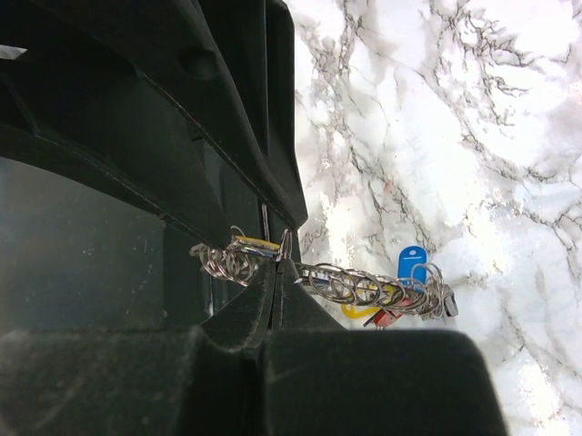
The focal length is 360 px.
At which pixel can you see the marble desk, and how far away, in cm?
(436, 110), 31.9 cm

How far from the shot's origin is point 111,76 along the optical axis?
11.7 cm

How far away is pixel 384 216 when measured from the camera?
314 millimetres

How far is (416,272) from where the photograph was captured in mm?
290

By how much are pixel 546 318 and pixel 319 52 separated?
1.066 ft

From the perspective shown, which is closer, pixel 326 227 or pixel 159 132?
pixel 159 132

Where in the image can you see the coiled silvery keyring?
[354,283]

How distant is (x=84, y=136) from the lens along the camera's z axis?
0.10 meters

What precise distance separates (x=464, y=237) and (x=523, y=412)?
0.418ft

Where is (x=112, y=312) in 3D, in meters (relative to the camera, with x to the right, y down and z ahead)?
(-0.210, 0.108, 0.410)

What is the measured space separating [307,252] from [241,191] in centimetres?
10.3

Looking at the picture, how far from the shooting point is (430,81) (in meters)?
0.33

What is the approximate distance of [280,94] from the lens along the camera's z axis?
0.13 metres

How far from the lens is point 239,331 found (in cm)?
7.6

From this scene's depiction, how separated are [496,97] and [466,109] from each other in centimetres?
2.5

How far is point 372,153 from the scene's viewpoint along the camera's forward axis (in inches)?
13.12

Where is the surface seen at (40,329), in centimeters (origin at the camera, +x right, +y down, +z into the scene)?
(-32.5, 14.1, 45.3)

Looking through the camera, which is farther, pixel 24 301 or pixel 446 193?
pixel 24 301

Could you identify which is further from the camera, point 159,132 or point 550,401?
point 550,401
